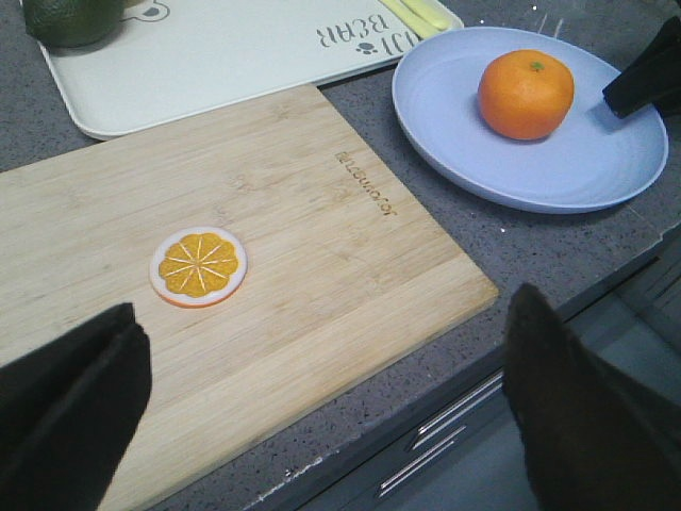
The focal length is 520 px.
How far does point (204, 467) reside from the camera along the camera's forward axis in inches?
10.01

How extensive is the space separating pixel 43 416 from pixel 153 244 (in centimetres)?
26.9

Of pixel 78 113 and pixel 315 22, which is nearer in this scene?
pixel 78 113

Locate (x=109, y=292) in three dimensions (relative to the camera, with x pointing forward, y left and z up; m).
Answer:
(0.304, 0.135, -0.035)

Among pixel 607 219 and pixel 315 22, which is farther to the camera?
pixel 315 22

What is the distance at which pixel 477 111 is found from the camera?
0.45 m

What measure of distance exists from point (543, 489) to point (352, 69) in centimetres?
42.0

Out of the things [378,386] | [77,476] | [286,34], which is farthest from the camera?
[286,34]

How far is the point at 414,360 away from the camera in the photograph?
1.004 feet

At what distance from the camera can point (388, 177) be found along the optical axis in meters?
0.38

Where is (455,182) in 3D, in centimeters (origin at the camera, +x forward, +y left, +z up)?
(38.5, -8.4, 3.6)

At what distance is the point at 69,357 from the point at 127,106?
386 mm

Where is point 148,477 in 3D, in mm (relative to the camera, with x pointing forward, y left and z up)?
(249, 91, -116)

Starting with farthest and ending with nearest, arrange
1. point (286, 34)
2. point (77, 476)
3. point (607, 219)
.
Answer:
1. point (286, 34)
2. point (607, 219)
3. point (77, 476)

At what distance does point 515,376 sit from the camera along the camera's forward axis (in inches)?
3.91

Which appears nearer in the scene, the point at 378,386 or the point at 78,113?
the point at 378,386

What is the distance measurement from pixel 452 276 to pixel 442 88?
205 mm

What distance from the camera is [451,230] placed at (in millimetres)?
372

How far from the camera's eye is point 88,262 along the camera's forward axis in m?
0.32

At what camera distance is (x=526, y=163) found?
1.368ft

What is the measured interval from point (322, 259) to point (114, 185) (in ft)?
0.49

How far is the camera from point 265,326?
0.30m

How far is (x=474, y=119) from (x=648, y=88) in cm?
13.4
